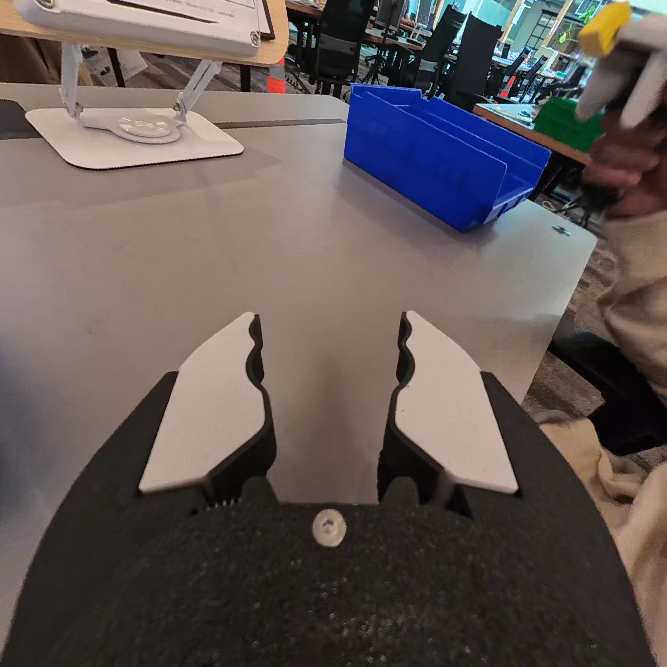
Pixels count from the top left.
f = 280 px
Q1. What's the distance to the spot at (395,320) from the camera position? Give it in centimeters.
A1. 27.6 cm

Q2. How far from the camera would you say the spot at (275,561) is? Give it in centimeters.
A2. 4.5 cm

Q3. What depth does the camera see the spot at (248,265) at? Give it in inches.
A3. 10.9 in

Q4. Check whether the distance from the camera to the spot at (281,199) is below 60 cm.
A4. yes

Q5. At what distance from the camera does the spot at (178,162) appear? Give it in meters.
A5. 0.370 m

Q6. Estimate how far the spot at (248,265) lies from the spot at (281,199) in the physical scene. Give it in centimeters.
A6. 14.5 cm

